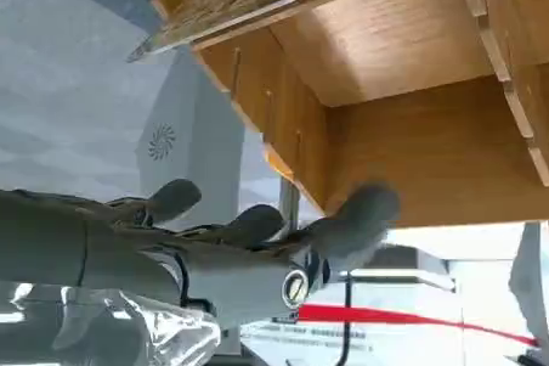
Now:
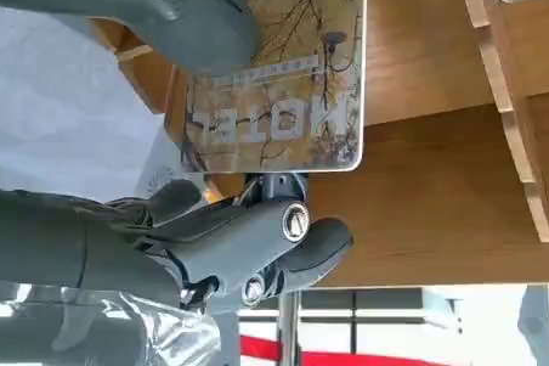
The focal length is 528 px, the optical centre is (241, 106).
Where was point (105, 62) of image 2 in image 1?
[108, 22]
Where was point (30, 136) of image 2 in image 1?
[34, 97]
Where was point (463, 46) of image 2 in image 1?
[465, 31]
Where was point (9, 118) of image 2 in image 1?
[12, 79]
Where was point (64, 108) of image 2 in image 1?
[67, 70]
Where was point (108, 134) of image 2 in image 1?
[111, 95]
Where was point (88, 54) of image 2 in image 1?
[90, 15]
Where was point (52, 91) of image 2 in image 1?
[55, 53]
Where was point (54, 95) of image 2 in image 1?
[57, 56]
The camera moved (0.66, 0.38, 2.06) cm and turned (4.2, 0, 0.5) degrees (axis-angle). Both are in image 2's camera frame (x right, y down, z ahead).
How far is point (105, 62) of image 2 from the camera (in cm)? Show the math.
In image 1: (108, 22)
Lens distortion: small
Without the rotation = (108, 22) rotated by (-4.2, 0, -0.5) degrees = (109, 62)
Parallax in x = 109 - 105 = 4 px, too small to triangulate
Depth ≈ 178.0 cm
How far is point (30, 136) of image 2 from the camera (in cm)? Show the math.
In image 1: (34, 97)
Lens distortion: small
Without the rotation = (34, 97) rotated by (-4.2, 0, -0.5) degrees = (34, 138)
Parallax in x = 34 - 30 = 4 px, too small to triangulate
Depth ≈ 237.5 cm
